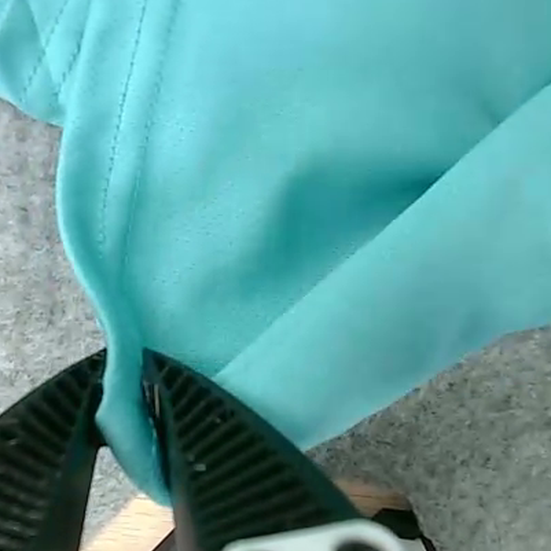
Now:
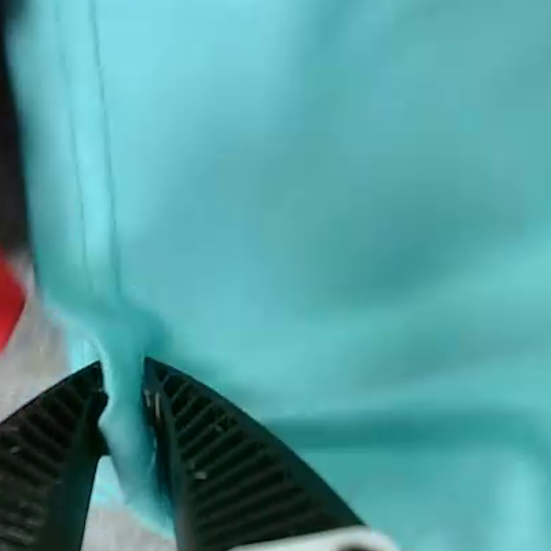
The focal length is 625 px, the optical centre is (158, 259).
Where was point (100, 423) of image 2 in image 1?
moved
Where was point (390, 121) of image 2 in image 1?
out of view
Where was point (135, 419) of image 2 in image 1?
moved
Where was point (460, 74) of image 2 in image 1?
out of view
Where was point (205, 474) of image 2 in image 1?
on the gripper
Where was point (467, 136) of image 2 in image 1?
out of view
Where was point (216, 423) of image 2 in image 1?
on the gripper
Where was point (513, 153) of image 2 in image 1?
out of view
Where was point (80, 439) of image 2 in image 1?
on the gripper
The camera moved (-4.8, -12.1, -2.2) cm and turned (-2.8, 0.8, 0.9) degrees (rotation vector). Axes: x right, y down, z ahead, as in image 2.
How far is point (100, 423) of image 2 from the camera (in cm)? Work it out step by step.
Same point in image 1: it moved, so can't triangulate
Depth by eye: about 11.3 cm
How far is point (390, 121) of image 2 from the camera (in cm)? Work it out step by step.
Same point in image 1: out of view, so can't triangulate
Depth by eye: about 12.1 cm
